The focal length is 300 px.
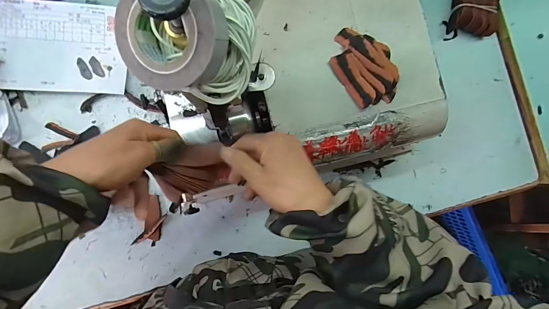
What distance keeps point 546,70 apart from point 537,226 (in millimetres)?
896

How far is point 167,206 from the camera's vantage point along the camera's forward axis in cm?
49.0

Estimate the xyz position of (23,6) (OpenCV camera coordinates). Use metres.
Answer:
(-0.411, -0.242, 0.488)

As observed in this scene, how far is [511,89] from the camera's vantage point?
52.8cm

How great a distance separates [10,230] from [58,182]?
0.133ft

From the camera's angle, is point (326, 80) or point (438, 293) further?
point (326, 80)

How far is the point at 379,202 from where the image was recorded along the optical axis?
0.986 ft

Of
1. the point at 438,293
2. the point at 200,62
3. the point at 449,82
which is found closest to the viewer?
the point at 200,62

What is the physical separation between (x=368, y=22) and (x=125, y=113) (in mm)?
402

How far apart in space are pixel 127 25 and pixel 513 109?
2.039 feet

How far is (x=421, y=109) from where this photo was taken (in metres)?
0.372

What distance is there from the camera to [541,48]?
0.537 metres

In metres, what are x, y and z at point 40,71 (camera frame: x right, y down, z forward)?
(-0.383, -0.136, 0.487)

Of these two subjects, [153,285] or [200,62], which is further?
[153,285]

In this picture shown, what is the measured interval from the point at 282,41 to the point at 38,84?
0.415 metres

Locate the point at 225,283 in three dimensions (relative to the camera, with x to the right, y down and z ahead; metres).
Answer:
(-0.060, 0.160, 0.367)

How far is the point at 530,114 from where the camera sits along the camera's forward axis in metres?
0.524

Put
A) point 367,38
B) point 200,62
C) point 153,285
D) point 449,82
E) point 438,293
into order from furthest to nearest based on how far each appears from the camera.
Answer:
point 449,82, point 153,285, point 367,38, point 438,293, point 200,62

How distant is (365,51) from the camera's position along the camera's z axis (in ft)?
1.178

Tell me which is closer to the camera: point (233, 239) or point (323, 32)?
point (323, 32)

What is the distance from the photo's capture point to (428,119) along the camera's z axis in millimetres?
376

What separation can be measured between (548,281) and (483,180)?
128.8 centimetres

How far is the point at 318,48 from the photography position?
14.57 inches
